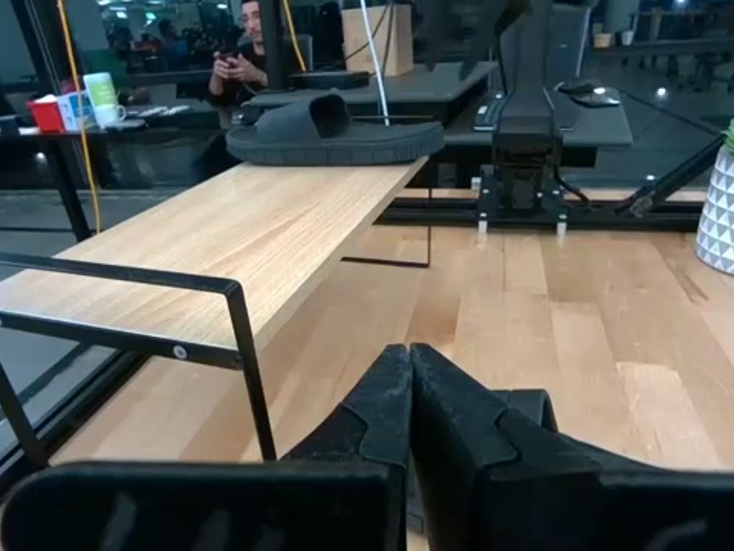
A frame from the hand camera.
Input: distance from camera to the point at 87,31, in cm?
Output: 337.2 centimetres.
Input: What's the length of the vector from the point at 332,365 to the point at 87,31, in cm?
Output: 389.1 centimetres.
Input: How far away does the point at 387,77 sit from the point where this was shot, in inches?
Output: 49.2 inches.
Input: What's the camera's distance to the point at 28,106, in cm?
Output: 215.8 centimetres.
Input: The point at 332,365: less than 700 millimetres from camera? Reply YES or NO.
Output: YES.
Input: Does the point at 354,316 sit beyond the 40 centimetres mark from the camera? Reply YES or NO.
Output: YES.
